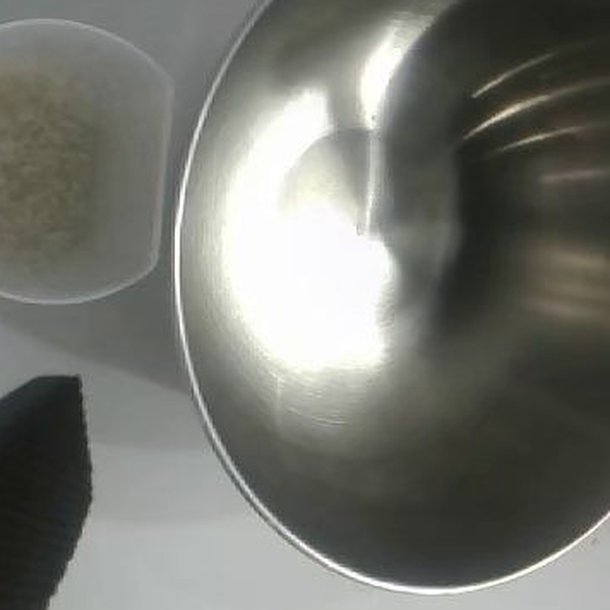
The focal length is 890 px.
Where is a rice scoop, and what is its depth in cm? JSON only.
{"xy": [40, 158], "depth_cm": 29.2}
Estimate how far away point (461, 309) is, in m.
0.361
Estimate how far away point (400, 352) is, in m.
0.360
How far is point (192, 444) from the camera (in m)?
0.334
